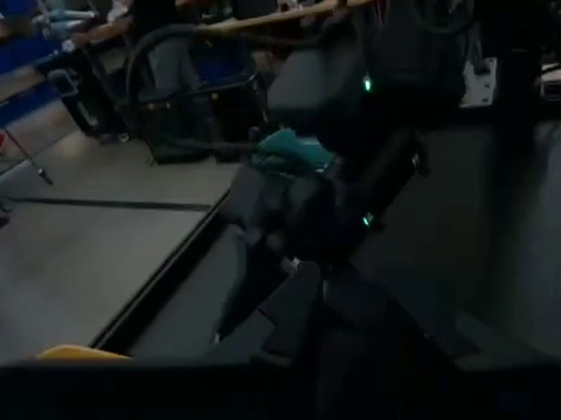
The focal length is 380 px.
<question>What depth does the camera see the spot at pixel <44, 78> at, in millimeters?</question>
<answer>3661mm.</answer>
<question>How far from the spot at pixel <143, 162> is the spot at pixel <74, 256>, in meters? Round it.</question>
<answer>1.10m.</answer>
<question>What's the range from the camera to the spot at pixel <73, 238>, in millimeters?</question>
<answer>2522mm.</answer>
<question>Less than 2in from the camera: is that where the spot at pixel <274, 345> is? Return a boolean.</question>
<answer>False</answer>
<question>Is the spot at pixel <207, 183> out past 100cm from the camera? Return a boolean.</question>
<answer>True</answer>
